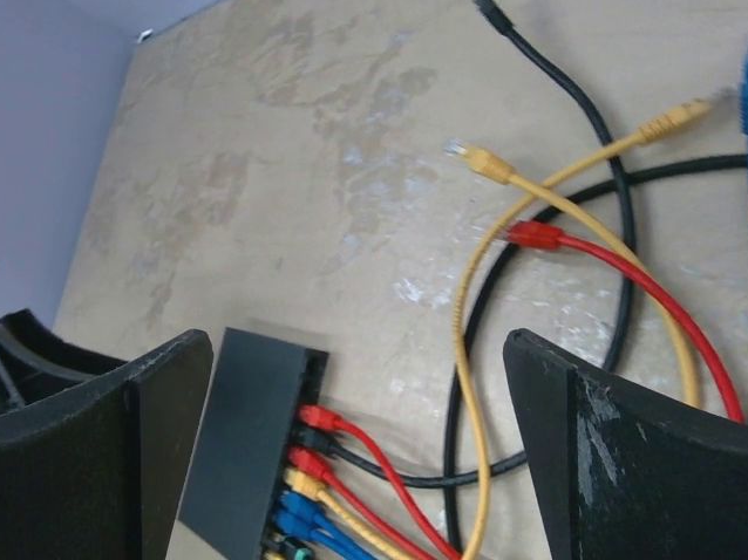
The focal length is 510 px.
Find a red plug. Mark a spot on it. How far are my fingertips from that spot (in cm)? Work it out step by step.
Where the fingertips would meet: at (355, 376), depth ≈ 14.8 cm
Red plug: at (530, 234), depth ≈ 27.1 cm
Ahead = object depth - fingertip depth = 27.1 - 14.8 = 12.3 cm
Right of the fingertips ≈ 9.2 cm
Down from the fingertips ≈ -5.3 cm
Total distance = √(ahead² + right² + down²) = √(12.3² + 9.2² + (-5.3)²) = 16.2 cm
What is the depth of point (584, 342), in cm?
26.1
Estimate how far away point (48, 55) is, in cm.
74.3
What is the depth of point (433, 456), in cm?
30.1
